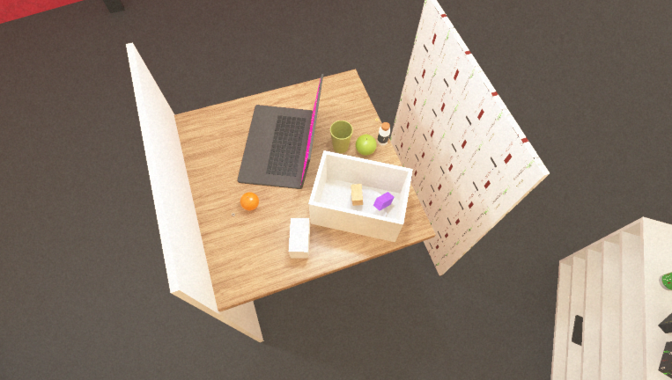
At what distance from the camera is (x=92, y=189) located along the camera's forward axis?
2448 millimetres

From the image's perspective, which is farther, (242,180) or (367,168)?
(242,180)

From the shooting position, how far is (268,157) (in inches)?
58.21

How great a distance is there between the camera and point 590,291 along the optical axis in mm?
1922

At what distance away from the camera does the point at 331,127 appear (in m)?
1.427

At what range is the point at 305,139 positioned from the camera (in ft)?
4.978

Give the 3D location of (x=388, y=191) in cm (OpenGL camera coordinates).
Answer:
(19.4, -0.5, -143.4)

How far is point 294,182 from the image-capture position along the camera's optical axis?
1.434 meters

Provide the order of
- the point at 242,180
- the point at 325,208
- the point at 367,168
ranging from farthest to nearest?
the point at 242,180 → the point at 367,168 → the point at 325,208

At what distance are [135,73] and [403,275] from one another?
1.660 meters

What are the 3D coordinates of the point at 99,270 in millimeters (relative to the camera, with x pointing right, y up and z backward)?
(-1321, -451, -2228)

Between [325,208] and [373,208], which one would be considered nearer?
[325,208]

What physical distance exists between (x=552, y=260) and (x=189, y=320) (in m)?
2.092

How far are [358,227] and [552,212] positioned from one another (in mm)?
1701

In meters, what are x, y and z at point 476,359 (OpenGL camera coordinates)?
(0.740, -0.896, -2.041)

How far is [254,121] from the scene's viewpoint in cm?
155.0

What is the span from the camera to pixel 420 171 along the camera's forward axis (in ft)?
6.717

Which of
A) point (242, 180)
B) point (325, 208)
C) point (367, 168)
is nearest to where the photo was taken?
point (325, 208)

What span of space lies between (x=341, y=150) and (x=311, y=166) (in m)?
0.128

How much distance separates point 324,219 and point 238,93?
5.886 ft

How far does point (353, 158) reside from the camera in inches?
51.14

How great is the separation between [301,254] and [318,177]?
0.260 m
